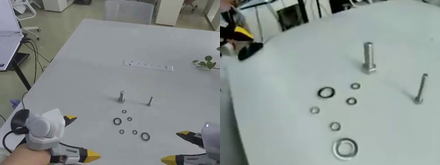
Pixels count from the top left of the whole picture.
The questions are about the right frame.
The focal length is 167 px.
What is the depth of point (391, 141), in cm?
21.8
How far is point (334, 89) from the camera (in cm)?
32.4
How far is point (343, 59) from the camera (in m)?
0.397
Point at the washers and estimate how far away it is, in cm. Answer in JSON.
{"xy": [344, 148], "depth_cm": 22.9}
